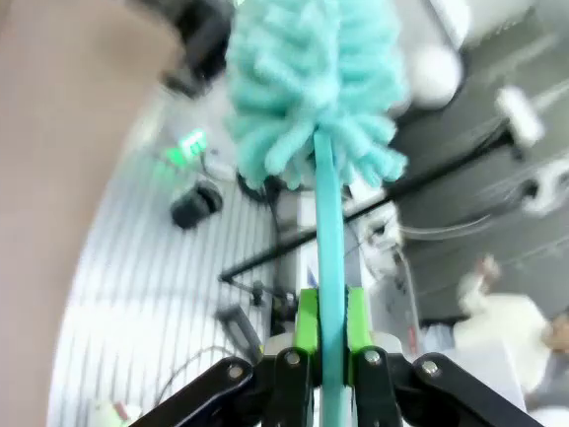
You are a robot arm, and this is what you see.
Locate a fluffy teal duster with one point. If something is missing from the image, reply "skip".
column 310, row 73

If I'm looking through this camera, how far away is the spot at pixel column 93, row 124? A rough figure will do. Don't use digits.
Fifty-eight centimetres

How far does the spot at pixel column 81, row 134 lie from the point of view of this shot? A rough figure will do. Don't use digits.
Fifty-five centimetres

